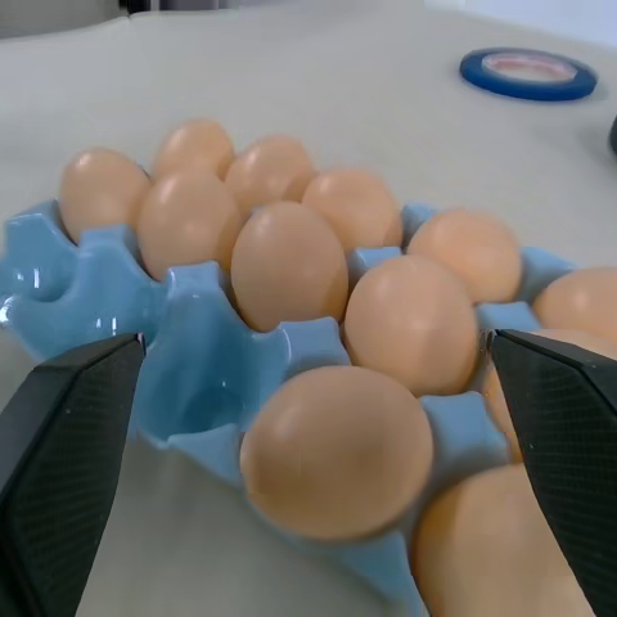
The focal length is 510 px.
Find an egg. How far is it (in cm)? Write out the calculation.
Location: (336, 450)
Opposite edges: (241, 453), (432, 453)
Span in the image = 432 - 241 = 191 px
Real span ≈ 4.2 cm
Depth = focal length * real span / span in the image = 510 * 4.2 / 191 = 11.2 cm
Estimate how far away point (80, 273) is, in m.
0.17
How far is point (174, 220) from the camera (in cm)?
17.5
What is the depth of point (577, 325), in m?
0.15
